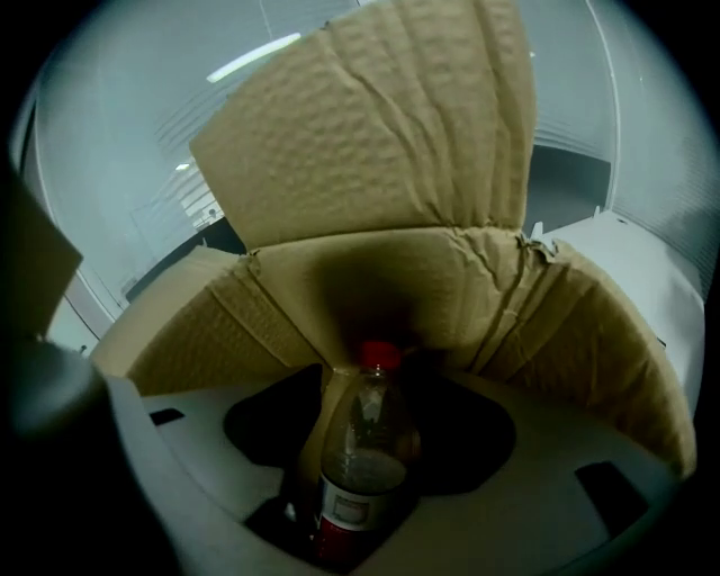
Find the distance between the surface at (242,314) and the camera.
11.7 centimeters
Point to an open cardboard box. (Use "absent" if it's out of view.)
(372,169)
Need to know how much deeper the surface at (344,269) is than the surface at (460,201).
4.1 centimeters
